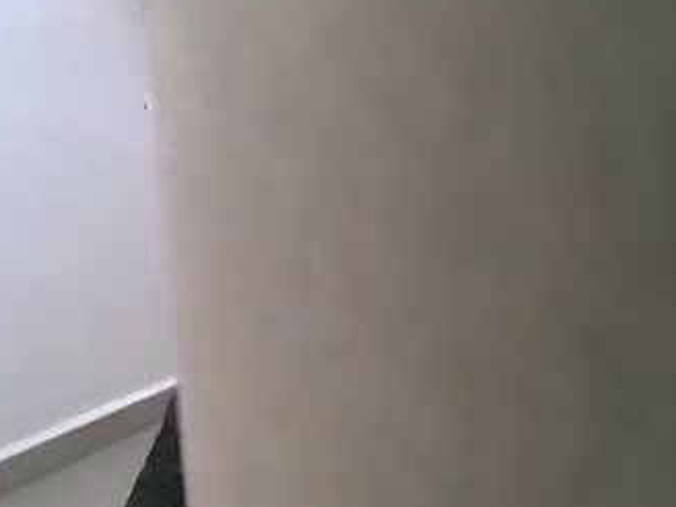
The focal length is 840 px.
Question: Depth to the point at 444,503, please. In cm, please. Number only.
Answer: 5.6

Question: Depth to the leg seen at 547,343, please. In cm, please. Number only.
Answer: 5.2

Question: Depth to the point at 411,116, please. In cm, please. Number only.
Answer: 5.0

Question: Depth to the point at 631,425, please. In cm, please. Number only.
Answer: 5.3

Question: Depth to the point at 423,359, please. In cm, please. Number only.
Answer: 5.3

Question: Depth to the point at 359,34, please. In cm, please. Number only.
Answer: 5.0

